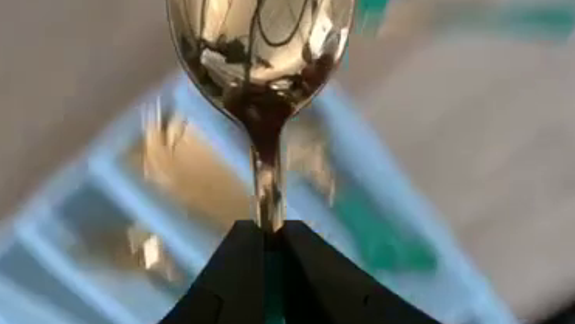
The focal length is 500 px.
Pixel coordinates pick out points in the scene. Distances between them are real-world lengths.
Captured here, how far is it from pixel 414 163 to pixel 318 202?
0.226ft

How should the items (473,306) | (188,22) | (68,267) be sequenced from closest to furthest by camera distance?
(188,22), (68,267), (473,306)

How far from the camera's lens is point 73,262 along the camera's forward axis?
0.928ft

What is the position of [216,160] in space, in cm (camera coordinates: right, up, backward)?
(-4.1, 0.1, -28.1)

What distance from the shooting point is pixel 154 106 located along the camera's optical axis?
262 mm

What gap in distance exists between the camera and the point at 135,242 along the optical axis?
29.7cm

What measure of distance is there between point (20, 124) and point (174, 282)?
5.61 inches

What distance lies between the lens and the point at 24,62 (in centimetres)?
23.4

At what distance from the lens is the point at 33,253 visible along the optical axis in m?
0.285

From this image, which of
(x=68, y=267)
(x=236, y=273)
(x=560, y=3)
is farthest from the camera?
(x=560, y=3)

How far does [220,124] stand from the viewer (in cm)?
27.0

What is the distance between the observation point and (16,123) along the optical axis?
24.8cm

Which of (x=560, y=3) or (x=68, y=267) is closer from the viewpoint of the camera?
(x=68, y=267)

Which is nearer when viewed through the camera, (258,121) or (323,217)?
(258,121)

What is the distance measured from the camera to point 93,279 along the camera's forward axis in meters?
0.289

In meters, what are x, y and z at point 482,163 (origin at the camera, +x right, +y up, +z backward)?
(0.129, -0.001, -0.360)

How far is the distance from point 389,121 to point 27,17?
0.699 ft

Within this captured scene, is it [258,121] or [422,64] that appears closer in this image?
[258,121]

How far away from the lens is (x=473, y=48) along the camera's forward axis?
310 mm

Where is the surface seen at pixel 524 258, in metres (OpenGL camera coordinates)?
(0.183, -0.075, -0.424)

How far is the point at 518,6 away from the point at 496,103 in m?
0.060

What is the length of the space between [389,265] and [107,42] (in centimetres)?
24.9

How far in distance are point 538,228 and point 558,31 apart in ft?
0.521
